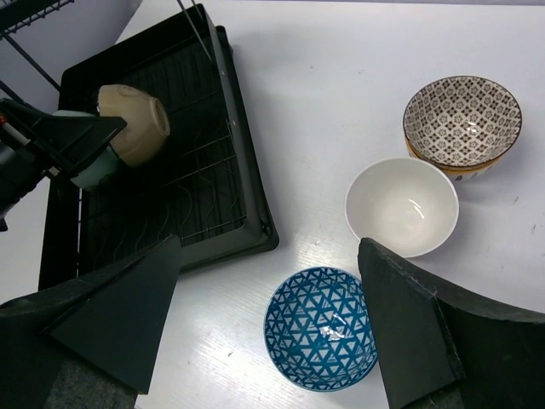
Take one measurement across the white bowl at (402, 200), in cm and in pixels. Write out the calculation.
Physical span ≈ 11.4 cm
Edge pixels: (352, 184), (454, 225)
Apparent span = √((454 − 352)² + (225 − 184)²) = 110 px
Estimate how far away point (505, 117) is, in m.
0.362
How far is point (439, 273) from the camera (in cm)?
37.6
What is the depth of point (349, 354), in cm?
34.6
